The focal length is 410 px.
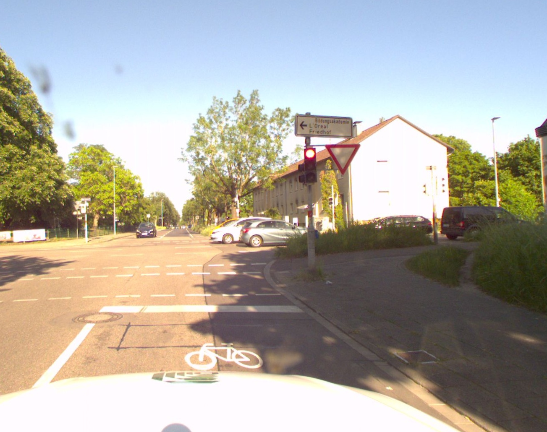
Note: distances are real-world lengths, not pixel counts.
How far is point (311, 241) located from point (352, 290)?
6456mm

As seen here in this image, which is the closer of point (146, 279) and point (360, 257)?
point (146, 279)

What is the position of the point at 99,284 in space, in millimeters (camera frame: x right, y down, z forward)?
(-4130, 1619, 8997)

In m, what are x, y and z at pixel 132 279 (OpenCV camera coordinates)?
(-3.62, 1.60, 9.90)

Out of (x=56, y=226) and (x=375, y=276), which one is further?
(x=56, y=226)

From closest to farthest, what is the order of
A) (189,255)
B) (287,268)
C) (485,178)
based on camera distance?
1. (287,268)
2. (189,255)
3. (485,178)

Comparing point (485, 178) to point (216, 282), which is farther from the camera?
point (485, 178)

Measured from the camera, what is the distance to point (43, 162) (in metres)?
27.1

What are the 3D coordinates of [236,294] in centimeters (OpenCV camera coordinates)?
(-80, 157, 827)

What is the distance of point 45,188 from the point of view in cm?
2660

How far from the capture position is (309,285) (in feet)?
30.1

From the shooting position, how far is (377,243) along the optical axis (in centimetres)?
1533

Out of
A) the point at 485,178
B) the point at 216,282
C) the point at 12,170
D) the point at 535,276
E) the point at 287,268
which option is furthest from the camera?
the point at 485,178

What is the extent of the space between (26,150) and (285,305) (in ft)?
103

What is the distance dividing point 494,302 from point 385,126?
3476 centimetres

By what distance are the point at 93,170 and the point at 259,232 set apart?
40.2 meters

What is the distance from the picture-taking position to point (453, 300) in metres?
7.53

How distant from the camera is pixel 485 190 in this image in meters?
39.1

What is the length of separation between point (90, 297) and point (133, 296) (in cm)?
84

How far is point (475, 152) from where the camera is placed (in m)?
73.8

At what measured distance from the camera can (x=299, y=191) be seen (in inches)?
2046

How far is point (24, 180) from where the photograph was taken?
1017 inches

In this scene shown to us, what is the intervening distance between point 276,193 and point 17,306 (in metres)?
54.7
